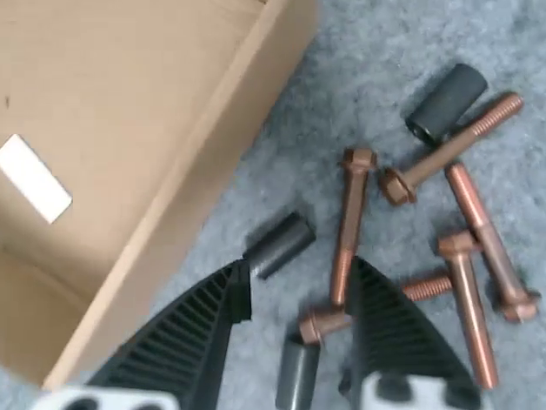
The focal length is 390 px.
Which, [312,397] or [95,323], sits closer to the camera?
[95,323]

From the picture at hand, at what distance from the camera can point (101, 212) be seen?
213 mm

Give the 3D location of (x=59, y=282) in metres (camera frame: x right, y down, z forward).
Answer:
(-0.114, 0.041, 0.210)

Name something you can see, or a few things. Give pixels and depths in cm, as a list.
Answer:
- black sleeve [279, 245]: 18.7 cm
- white label [33, 177]: 21.7 cm
- copper bolt [349, 226]: 18.9 cm

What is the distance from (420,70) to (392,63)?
14 millimetres

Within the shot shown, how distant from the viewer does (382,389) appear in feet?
0.247

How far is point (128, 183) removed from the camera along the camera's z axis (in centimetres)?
21.1

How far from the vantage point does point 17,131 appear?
219mm

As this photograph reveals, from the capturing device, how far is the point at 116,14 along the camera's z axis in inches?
8.37

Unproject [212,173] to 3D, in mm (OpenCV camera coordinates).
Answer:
(-26, -14, 171)

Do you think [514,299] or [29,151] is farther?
[29,151]

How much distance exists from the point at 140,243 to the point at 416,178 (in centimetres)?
12.3

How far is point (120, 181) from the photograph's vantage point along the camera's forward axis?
212 mm

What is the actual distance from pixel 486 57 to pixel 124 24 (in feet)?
0.610

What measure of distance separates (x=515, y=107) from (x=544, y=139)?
0.023 metres

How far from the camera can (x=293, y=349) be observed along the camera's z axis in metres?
0.186

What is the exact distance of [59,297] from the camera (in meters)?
0.200
